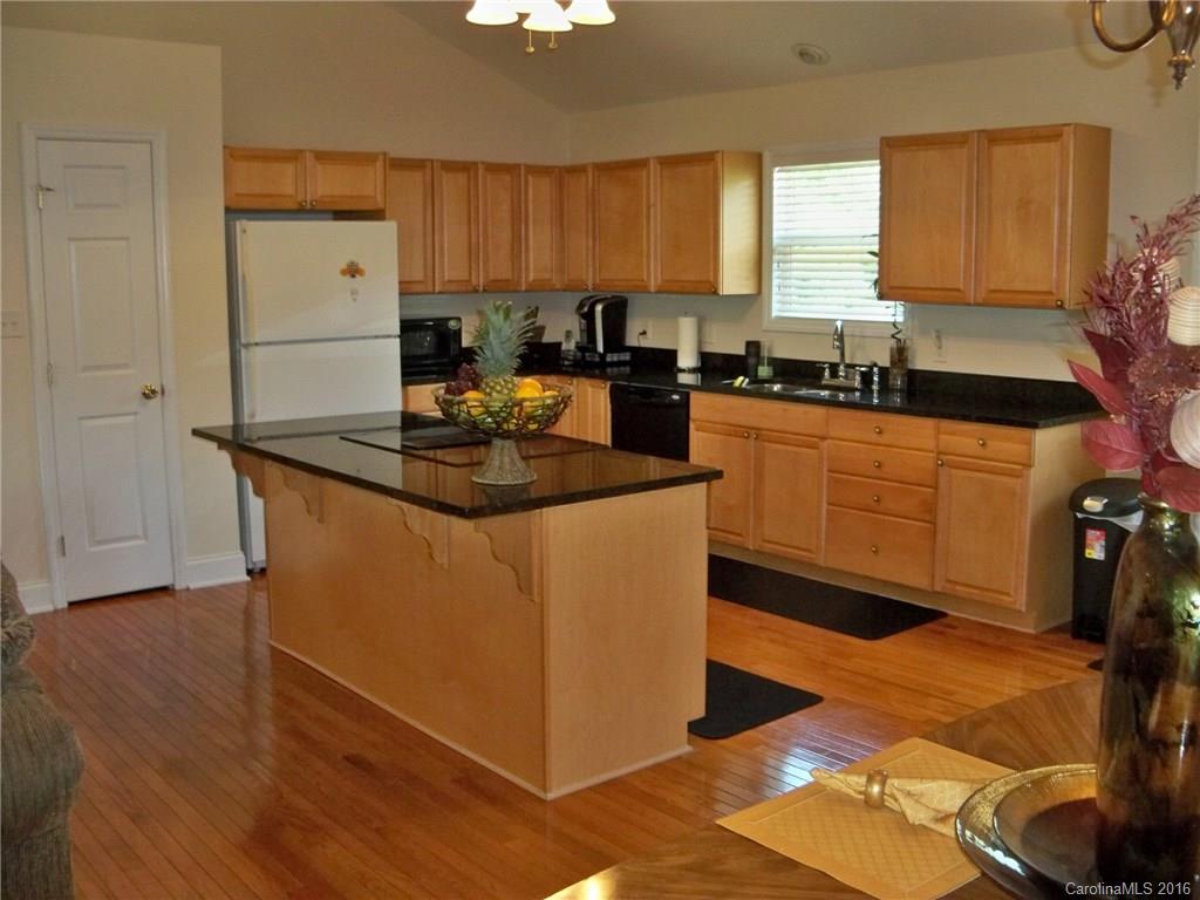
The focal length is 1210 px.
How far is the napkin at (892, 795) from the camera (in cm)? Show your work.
Edge pixels: (811, 772), (976, 790)
Actual size ≈ 24.2 cm
Size in pixels = sqrt((976 - 811)^2 + (790 - 772)^2) = 166 px
Distance from the camera = focal length * actual size / size in pixels = 1210 * 24.2 / 166 = 176.4 cm
